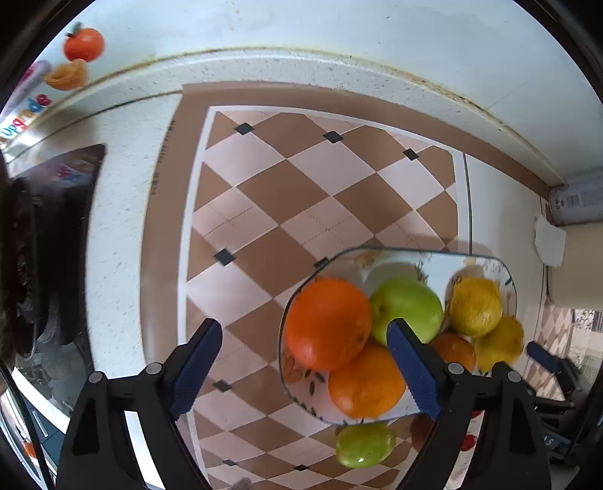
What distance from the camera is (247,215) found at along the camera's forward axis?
18.5 cm

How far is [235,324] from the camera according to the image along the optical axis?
18.3 centimetres

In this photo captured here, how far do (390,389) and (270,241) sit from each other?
148 millimetres

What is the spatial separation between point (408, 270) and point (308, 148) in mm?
138

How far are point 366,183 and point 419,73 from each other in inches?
5.36

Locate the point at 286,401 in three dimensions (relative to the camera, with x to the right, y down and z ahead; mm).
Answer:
(-16, 137, 185)

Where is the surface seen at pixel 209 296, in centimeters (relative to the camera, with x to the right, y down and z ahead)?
(-7.9, 3.4, 18.1)

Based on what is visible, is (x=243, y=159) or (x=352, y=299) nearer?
(x=352, y=299)

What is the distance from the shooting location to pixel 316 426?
187 mm

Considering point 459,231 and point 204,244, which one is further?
point 459,231

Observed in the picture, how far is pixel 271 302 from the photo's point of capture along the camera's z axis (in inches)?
7.32

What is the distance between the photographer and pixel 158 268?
176 millimetres

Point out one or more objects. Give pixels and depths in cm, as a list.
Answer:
- glossy round orange [326, 323]: 12.5 cm
- checked brown-and-pink mat [301, 196]: 19.0 cm

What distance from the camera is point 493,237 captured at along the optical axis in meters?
0.212

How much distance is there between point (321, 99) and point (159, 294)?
241mm

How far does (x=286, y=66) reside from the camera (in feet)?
0.530

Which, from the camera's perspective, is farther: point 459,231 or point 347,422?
point 459,231

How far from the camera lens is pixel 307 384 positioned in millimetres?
168
